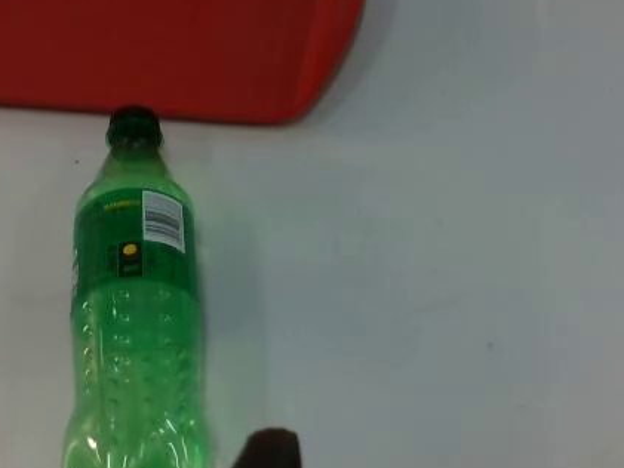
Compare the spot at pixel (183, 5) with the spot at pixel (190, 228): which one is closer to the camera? The spot at pixel (190, 228)
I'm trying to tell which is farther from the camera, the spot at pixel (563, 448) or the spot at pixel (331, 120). The spot at pixel (331, 120)
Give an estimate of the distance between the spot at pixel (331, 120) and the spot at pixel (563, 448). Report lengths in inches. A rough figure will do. ~10 inches
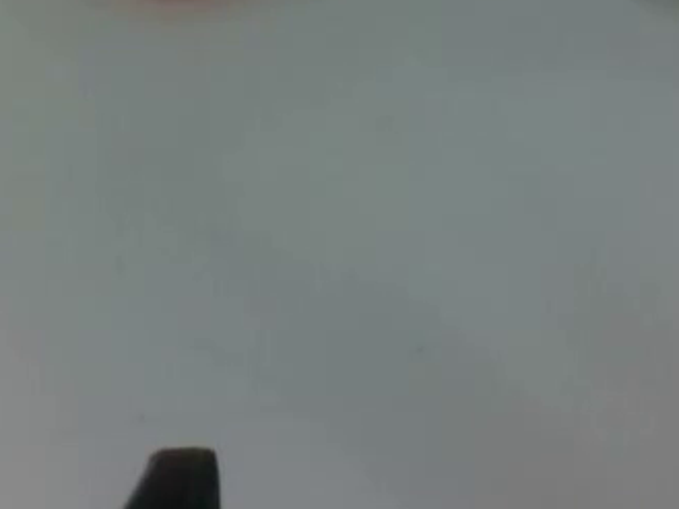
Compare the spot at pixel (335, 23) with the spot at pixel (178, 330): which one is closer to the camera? The spot at pixel (178, 330)
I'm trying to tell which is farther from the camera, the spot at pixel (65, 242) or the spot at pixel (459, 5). The spot at pixel (459, 5)
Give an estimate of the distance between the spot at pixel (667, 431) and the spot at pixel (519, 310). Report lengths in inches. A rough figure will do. ~3 inches
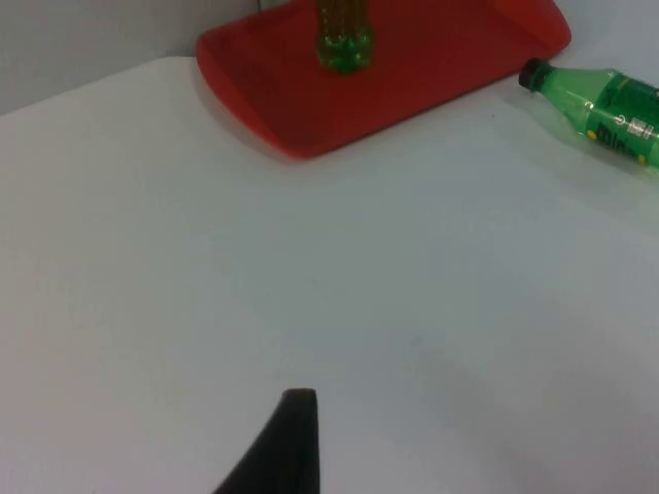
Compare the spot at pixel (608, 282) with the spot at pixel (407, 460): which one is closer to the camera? The spot at pixel (407, 460)
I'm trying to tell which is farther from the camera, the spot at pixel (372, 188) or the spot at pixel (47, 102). The spot at pixel (47, 102)
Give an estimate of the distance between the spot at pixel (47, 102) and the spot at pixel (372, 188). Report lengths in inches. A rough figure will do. ~15 inches
